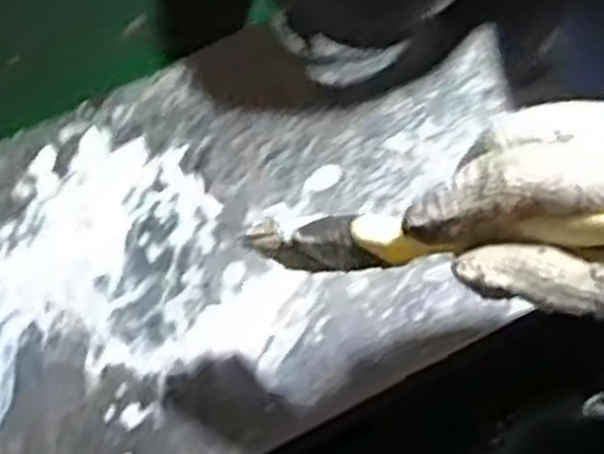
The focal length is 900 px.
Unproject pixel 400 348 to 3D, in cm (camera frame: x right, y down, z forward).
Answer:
(5.0, 6.1, 45.8)

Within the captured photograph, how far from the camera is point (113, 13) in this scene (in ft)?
2.275

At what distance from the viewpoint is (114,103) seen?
1.712 ft

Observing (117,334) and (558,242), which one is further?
(117,334)

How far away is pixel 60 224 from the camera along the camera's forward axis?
50.9 cm

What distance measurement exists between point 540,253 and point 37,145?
321 millimetres

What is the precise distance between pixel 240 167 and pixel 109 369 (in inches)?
4.76

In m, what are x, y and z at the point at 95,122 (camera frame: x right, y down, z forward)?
(-0.114, -0.060, 0.521)

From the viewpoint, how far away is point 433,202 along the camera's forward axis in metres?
0.312

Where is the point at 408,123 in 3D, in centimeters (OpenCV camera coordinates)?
(5.9, -5.7, 48.7)

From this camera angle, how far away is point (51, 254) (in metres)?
0.503

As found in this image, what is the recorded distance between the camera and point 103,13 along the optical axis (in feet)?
2.263

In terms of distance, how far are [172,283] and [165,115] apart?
96mm

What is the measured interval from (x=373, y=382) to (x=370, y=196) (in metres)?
0.095

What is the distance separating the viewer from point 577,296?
0.302 metres

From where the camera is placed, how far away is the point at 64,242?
50.5 cm

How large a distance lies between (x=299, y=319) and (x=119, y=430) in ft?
0.328

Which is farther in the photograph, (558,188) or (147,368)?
(147,368)

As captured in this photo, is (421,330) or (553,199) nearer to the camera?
(553,199)

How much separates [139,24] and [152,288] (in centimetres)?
17.6

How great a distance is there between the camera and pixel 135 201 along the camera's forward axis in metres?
0.505
